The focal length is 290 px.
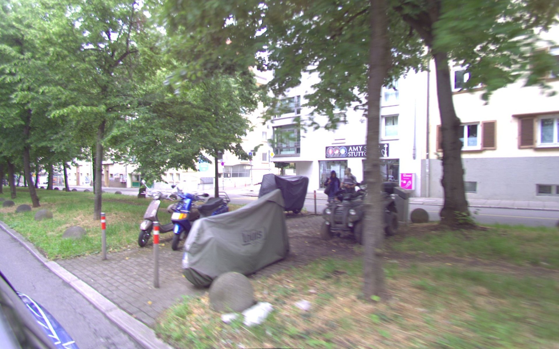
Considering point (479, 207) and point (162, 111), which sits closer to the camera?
point (162, 111)

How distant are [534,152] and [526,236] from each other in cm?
1123

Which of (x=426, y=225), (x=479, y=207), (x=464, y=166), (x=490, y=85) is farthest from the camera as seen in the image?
(x=464, y=166)

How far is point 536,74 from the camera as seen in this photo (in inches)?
102

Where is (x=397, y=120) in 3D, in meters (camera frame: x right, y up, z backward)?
(7.52, 3.16, -17.88)

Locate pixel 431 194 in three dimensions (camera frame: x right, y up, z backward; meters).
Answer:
(8.70, -1.14, -16.20)

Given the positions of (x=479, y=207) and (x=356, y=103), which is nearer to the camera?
(x=356, y=103)

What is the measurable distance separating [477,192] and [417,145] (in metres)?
3.78

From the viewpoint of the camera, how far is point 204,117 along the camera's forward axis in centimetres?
1073

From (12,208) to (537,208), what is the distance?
22841 mm

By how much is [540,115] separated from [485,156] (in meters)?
2.68

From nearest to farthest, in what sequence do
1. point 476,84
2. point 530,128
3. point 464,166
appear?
point 476,84 < point 530,128 < point 464,166

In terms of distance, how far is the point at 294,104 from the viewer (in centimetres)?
353

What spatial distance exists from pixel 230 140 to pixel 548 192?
47.9ft

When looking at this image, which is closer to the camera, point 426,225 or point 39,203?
point 426,225

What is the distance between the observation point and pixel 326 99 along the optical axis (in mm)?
3356

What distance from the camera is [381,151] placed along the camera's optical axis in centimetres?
306

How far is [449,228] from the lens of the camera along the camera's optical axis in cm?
615

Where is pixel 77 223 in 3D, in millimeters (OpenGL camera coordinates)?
(-5676, -1396, -8325)

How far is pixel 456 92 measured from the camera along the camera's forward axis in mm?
6568

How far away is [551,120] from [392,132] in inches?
278

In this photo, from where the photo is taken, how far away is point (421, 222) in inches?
292

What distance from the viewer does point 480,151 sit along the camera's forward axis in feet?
48.0
